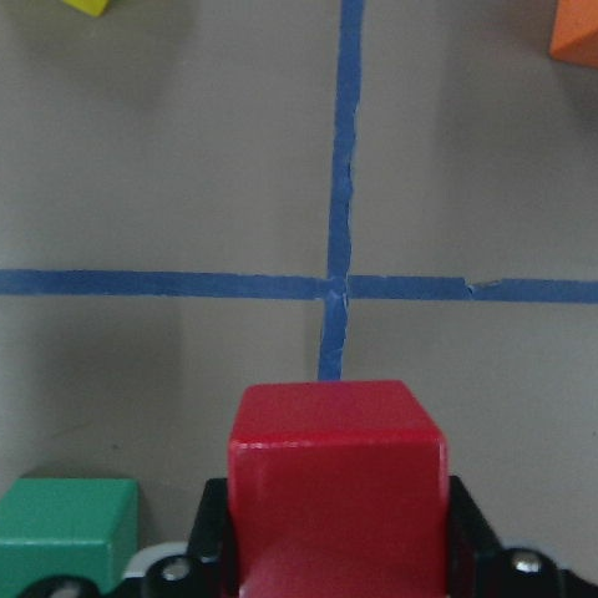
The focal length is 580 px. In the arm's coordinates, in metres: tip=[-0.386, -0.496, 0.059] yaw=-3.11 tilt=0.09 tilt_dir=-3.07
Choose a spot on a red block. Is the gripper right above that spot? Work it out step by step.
Red block: at (339, 479)
Spot straight below the gripper: (330, 508)
Offset right in the picture ≈ -0.003 m
Offset up in the picture ≈ 0.022 m
Picture right, in the arm's axes = (cos(yaw), sin(yaw)) = (cos(-3.11), sin(-3.11)) = (-1.000, -0.032)
Picture up, in the arm's axes = (-sin(yaw), cos(yaw)) = (0.032, -1.000)
Move = offset right × picture right + offset up × picture up = -0.003 × (-1.000, -0.032) + 0.022 × (0.032, -1.000) = (0.004, -0.022) m
Target = tip + move = (-0.386, -0.496) + (0.004, -0.022) = (-0.382, -0.518) m
Length of the move = √(0.004² + (-0.022)²) = 0.022 m
Lined up (within 0.02 m)? 0.022 ≥ 0.02, so no
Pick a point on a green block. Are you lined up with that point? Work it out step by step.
Green block: at (51, 526)
Spot straight below the gripper: (330, 508)
Offset right in the picture ≈ -0.091 m
Offset up in the picture ≈ -0.022 m
Picture right, in the arm's axes = (cos(yaw), sin(yaw)) = (cos(-3.11), sin(-3.11)) = (-1.000, -0.032)
Picture up, in the arm's axes = (-sin(yaw), cos(yaw)) = (0.032, -1.000)
Move = offset right × picture right + offset up × picture up = -0.091 × (-1.000, -0.032) + (-0.022) × (0.032, -1.000) = (0.090, 0.025) m
Target = tip + move = (-0.386, -0.496) + (0.090, 0.025) = (-0.296, -0.471) m
Length of the move = √(0.090² + 0.025²) = 0.093 m
Lined up (within 0.02 m)? 0.093 ≥ 0.02, so no
